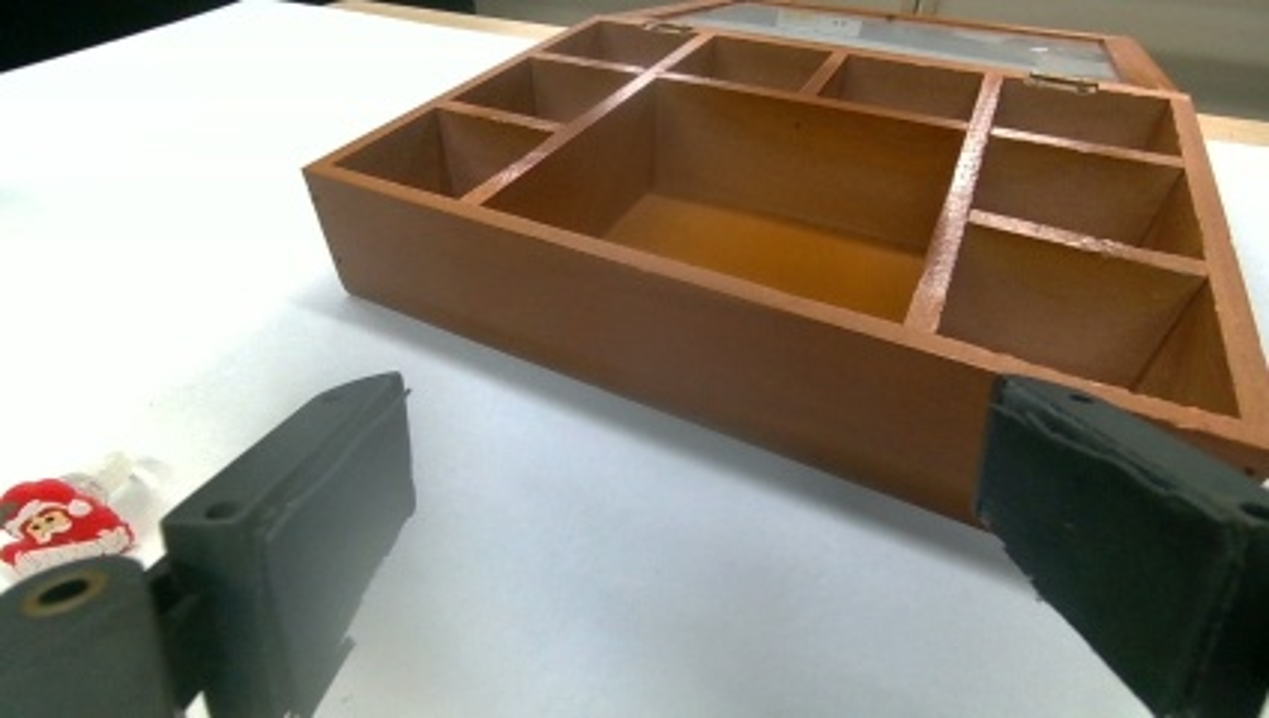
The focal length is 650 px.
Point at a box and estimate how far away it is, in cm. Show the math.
Position in the image: (719, 339)
Edge pixels: (312, 199), (1246, 302)
Size in the image = sqrt((1246 - 312)^2 + (302 - 199)^2) = 940 px
Actual size ≈ 26.2 cm
Depth = focal length * actual size / size in the image = 650 * 26.2 / 940 = 18.1 cm
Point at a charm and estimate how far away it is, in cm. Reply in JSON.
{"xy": [58, 525], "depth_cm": 15.2}
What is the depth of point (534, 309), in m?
0.197
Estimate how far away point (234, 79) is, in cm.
41.6
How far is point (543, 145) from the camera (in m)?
0.219
